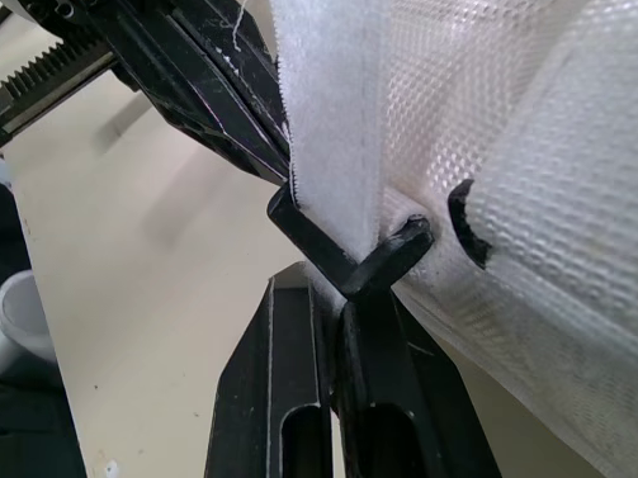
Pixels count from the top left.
From where the picture was taken, the white strap @ 326,81 is about 5.8 centimeters away.
Judging by eye, the spot at 523,316 is 6.2 centimeters from the camera.
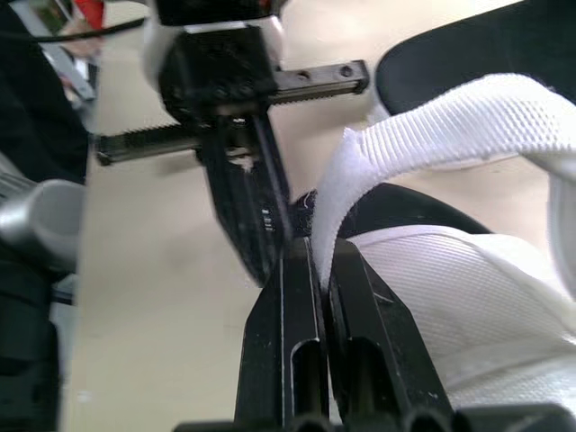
From where the picture was taken, the white strap @ 431,126 is about 6.3 centimeters away.
Judging by eye, the spot at 260,341 is 6.3 centimeters from the camera.
